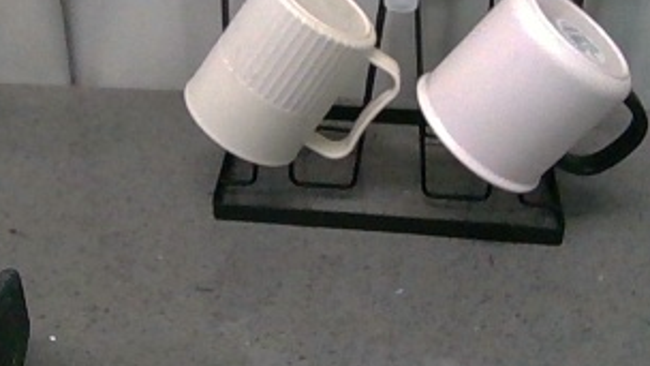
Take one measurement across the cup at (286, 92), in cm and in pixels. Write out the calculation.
Real span ~ 11.2 cm
Edge pixels: (240, 155), (354, 2)
Span in pixels = sqrt((354 - 240)**2 + (155 - 2)**2) = 191 px
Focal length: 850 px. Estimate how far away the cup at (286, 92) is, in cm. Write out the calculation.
Distance = focal length * real span / span in pixels = 850 * 11.2 / 191 = 49.8 cm
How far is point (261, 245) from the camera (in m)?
0.538
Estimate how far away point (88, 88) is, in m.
0.710
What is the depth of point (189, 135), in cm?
64.7
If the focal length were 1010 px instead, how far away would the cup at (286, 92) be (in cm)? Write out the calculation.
Distance = focal length * real span / span in pixels = 1010 * 11.2 / 191 = 59.2 cm
